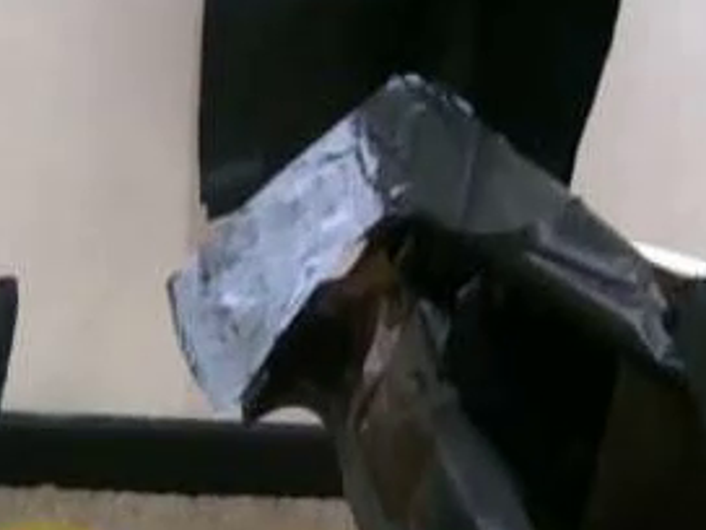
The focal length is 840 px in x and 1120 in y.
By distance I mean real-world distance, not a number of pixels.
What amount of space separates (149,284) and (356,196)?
0.275 m

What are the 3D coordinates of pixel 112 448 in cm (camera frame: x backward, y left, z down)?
(-61.7, 18.0, 10.4)

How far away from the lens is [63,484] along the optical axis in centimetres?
61.4

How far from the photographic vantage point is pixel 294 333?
0.351 meters

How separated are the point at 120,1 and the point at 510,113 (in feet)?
0.807

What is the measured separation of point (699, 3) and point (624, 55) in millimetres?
57

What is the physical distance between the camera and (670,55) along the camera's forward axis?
0.623 m

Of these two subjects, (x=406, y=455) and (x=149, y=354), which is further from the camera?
(x=149, y=354)

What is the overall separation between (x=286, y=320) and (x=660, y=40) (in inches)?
15.18

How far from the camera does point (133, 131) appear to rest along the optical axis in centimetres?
54.0

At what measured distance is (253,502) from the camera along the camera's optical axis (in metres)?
0.661

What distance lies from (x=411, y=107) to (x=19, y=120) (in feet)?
0.945

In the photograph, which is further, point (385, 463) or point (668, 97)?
point (668, 97)

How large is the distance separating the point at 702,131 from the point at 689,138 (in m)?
0.010

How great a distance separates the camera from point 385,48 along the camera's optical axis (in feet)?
1.744

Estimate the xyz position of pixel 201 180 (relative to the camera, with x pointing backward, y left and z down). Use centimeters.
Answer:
(-49.0, 8.9, -3.7)

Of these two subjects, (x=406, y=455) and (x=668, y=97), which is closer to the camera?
(x=406, y=455)

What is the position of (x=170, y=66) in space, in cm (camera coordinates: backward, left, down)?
(-53.2, 11.6, -9.4)

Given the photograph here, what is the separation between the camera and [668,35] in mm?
617

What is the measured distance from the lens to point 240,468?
653 mm

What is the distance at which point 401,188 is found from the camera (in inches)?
13.47
